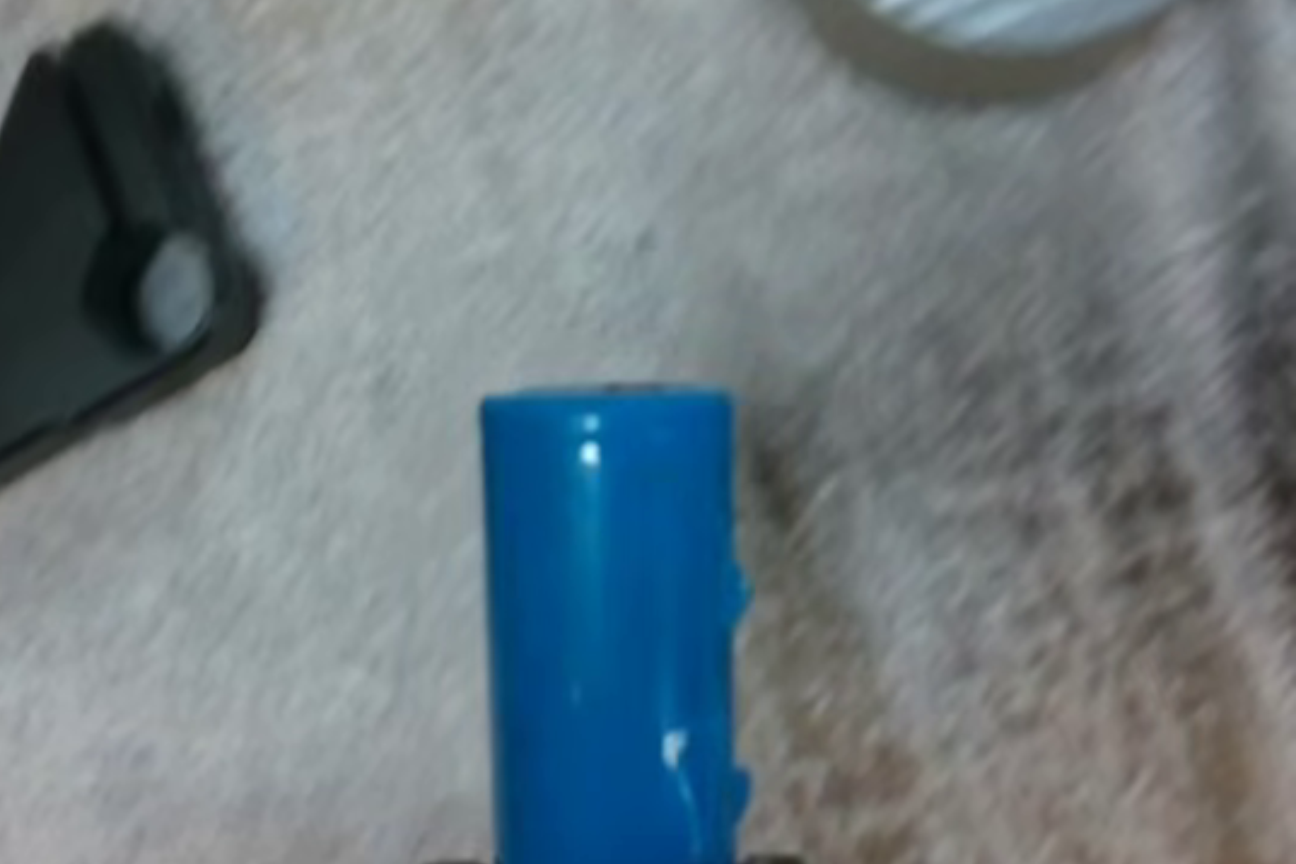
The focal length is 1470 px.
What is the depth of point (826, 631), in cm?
18.2
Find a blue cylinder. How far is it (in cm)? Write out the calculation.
Pixel: (611, 568)
Endpoints: (493, 750), (732, 742)
Apparent size = sqrt((732 - 493)**2 + (750 - 742)**2) = 239 px
Physical size ~ 1.6 cm
Depth = focal length * physical size / apparent size = 1470 * 1.6 / 239 = 9.8 cm
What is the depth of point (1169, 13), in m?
0.170
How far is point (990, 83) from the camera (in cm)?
16.2
